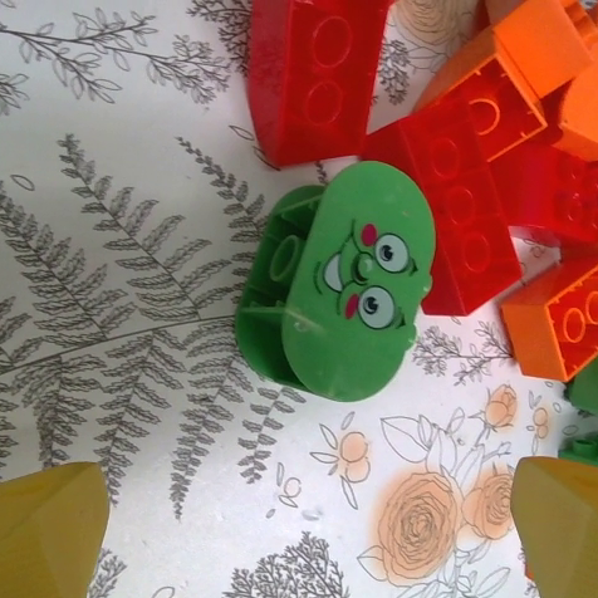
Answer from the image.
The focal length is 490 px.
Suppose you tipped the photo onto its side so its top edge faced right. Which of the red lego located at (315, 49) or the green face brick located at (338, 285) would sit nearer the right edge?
The red lego.

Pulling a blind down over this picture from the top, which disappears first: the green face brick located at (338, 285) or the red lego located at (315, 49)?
The red lego.

